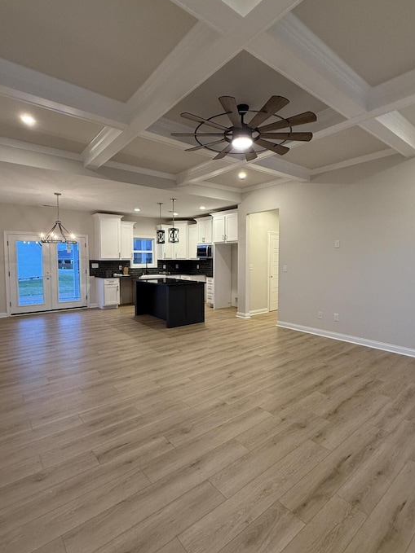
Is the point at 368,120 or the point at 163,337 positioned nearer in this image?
the point at 368,120

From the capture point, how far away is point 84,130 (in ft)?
11.2

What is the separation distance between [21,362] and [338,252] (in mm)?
5168

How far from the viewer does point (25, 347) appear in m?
4.56

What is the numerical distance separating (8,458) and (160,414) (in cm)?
115

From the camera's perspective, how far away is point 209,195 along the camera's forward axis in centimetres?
592

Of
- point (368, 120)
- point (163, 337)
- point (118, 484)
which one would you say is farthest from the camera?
point (163, 337)

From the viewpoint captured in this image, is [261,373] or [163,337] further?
[163,337]

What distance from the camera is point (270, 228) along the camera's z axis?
7051mm

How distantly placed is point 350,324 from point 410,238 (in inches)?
63.0

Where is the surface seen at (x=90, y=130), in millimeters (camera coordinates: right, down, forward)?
(-1418, -1779, 3408)

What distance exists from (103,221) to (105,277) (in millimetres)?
1574

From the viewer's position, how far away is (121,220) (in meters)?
8.44

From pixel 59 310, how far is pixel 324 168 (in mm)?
7108

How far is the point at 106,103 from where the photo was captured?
2795 mm

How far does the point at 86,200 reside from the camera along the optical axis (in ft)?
20.9

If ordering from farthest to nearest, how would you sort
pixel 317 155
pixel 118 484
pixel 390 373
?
pixel 317 155 > pixel 390 373 > pixel 118 484

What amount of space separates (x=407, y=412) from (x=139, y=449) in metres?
2.42

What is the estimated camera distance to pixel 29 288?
7170mm

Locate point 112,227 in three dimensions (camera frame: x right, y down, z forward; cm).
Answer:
(-270, -141, 801)

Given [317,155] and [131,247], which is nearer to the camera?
[317,155]

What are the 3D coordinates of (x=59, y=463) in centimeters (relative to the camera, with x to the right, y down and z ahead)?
(-106, 133, 201)

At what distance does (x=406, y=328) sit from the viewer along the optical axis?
4053 mm
